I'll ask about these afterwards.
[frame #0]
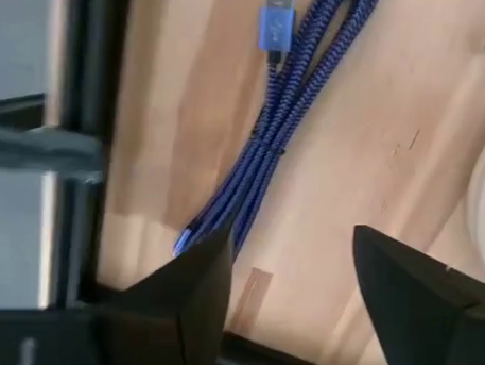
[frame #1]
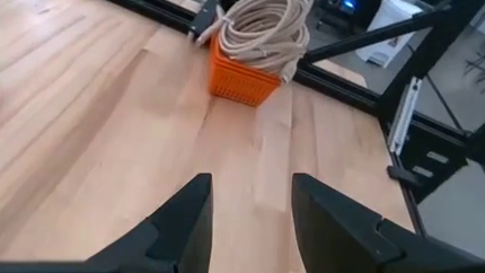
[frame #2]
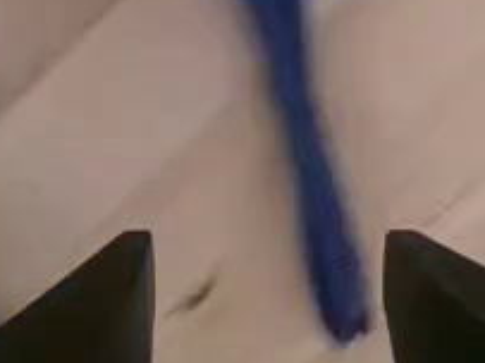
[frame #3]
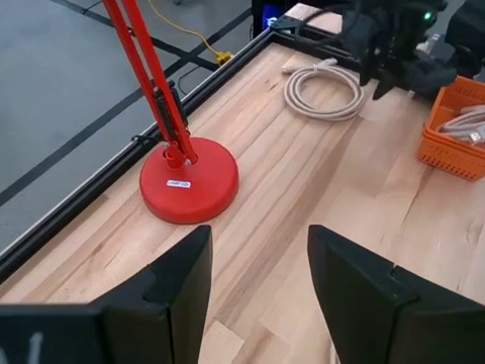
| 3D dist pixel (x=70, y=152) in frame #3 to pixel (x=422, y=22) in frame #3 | 1722 millimetres. |
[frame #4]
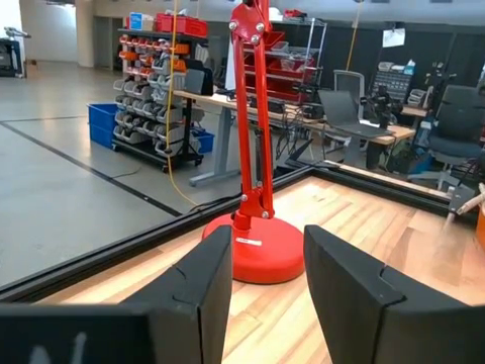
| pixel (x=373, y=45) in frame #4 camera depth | 4492 millimetres. |
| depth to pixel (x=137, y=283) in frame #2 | 90 millimetres. |
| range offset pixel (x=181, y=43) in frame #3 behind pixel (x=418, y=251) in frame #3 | 1884 millimetres. |
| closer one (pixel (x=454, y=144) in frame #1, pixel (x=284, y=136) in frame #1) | Pixel (x=284, y=136) in frame #1. |
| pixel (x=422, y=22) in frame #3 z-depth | 397 millimetres. |
